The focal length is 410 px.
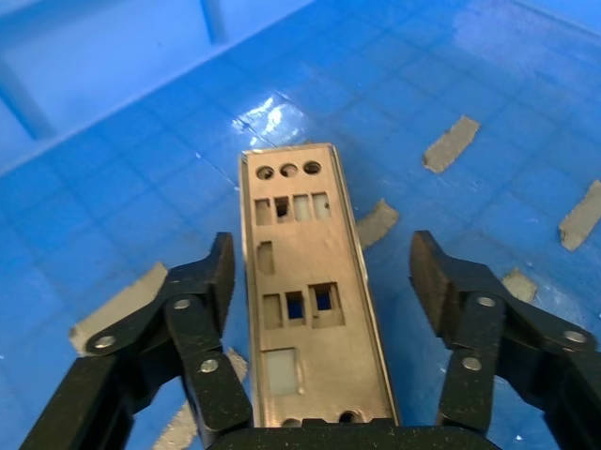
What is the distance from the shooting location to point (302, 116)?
0.746ft

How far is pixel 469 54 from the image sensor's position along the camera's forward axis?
0.832 feet

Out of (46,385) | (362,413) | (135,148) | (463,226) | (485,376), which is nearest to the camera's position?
(485,376)

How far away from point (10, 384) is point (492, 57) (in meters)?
0.298

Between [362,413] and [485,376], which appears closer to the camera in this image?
[485,376]

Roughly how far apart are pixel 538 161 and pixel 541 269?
0.063 meters

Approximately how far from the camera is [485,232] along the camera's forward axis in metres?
0.185

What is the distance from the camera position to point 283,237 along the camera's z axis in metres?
0.166

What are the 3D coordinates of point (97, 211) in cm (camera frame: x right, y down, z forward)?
(-9.8, -0.7, 19.5)

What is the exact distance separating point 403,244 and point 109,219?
13.8cm

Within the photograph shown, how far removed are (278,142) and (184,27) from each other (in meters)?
0.090

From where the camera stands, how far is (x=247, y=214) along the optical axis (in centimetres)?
17.6

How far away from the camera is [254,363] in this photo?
139 mm

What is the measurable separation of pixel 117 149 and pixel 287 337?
0.468 ft

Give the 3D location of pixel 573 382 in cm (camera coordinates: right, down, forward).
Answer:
(6.1, 3.6, 9.1)

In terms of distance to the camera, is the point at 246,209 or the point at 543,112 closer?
the point at 246,209

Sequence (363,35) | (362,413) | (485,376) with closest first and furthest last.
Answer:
(485,376)
(362,413)
(363,35)

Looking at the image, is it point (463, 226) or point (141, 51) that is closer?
point (463, 226)

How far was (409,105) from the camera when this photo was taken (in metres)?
0.231

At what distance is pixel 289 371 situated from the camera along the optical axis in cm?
13.7

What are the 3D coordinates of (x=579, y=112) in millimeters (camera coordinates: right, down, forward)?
(153, -62, 225)

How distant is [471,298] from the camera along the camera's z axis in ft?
0.382

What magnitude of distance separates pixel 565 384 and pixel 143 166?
19.5cm
